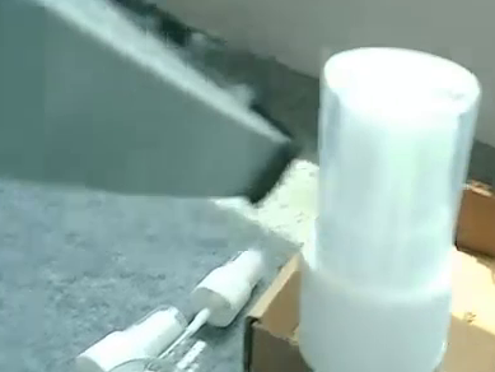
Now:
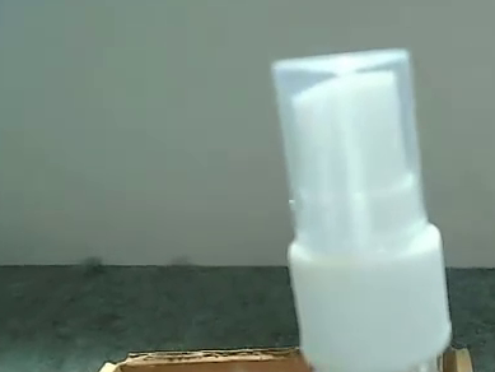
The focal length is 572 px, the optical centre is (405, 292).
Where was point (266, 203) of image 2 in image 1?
[493, 83]
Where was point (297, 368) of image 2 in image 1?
out of view
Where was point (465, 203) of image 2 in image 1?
out of view
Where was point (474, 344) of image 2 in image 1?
out of view
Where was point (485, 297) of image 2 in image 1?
out of view
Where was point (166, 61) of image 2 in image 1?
out of view
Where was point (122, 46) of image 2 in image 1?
out of view
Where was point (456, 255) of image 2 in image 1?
out of view
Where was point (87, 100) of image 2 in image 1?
out of view
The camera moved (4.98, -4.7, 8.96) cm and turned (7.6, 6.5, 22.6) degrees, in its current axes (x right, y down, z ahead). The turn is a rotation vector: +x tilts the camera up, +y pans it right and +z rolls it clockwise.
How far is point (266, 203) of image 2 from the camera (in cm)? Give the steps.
In image 1: (493, 83)
Lens distortion: small
Without the rotation = (493, 83) rotated by (-7.6, -6.5, -22.6) degrees = (358, 160)
Shift in x = 358 - 266 = 92 px
Pixels from centre = 358 - 405 = -47 px
Depth = (focal length × move right - pixels from centre × move ahead) / shift = (572 × 4.98 - (-47) × 8.96) / 92 = (2848.56 - (-421.12)) / 92 = 3269.68 / 92 = 35.5 cm
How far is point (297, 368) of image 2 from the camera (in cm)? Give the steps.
In image 1: out of view, so can't triangulate
Estimated depth ≈ 24.7 cm
